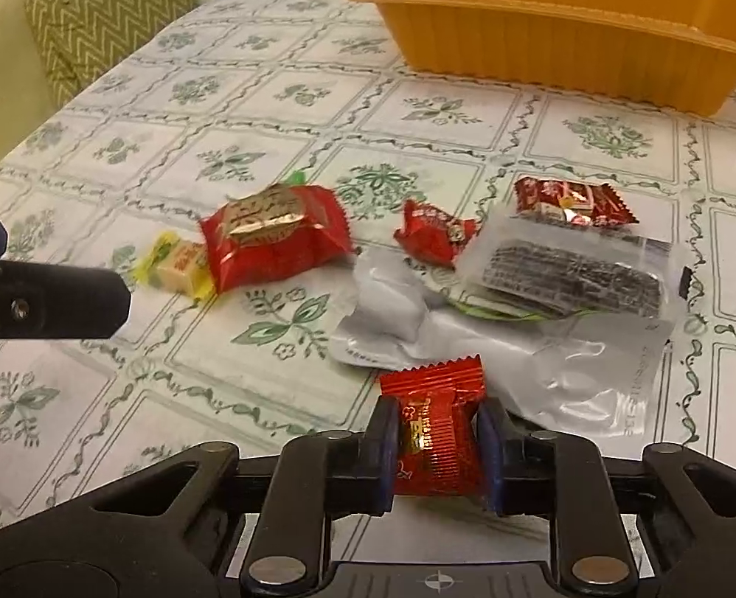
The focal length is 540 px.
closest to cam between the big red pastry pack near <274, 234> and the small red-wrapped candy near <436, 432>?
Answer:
The small red-wrapped candy.
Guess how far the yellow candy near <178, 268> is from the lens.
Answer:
23.2 cm.
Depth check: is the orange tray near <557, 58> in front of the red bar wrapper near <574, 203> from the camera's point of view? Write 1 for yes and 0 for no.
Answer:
0
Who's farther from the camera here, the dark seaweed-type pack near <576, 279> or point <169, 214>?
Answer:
Point <169, 214>.
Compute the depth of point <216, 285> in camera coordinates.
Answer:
21.3 cm.
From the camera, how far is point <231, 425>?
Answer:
18.9 cm.
